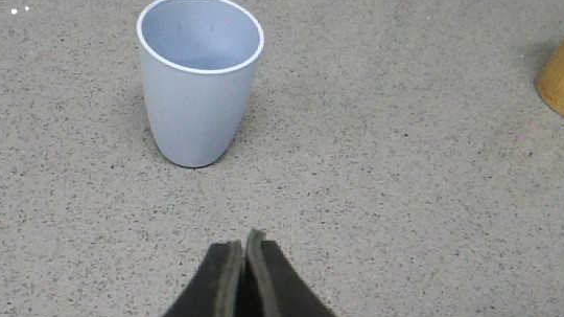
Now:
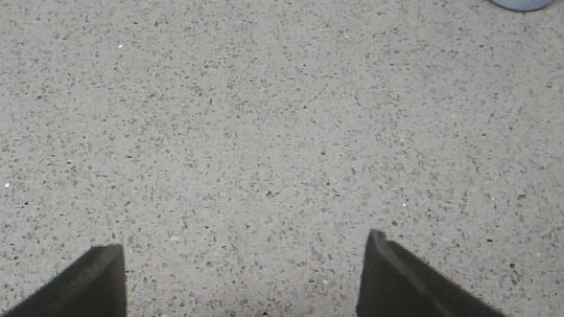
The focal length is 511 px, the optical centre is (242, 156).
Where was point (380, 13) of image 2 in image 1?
[315, 174]
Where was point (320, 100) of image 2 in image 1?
hidden
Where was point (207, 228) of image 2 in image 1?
out of view
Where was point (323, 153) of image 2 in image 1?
hidden
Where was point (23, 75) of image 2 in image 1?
out of view
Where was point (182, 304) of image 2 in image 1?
out of view
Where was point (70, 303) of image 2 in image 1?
on the gripper
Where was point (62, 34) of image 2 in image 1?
[20, 170]
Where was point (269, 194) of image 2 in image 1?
out of view
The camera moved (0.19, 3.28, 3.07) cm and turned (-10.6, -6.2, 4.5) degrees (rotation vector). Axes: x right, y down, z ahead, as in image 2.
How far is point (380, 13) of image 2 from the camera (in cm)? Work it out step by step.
Same point in image 1: (315, 174)
Lens distortion: small
With the camera's turn undone = (315, 174) rotated by (10.6, 6.2, -4.5) degrees = (371, 70)
Shift in y = 70 - 13 = 57 px
Pixels from centre = 70 - 156 = -86 px
Depth = (focal length × move down - pixels from centre × move ahead) / shift = (511 × 3.28 - (-86) × 3.07) / 57 = (1676.08 - (-264.02)) / 57 = 1940.1 / 57 = 34.0 cm
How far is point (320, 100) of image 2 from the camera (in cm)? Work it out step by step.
Same point in image 1: hidden, so can't triangulate
Estimated depth ≈ 31.2 cm
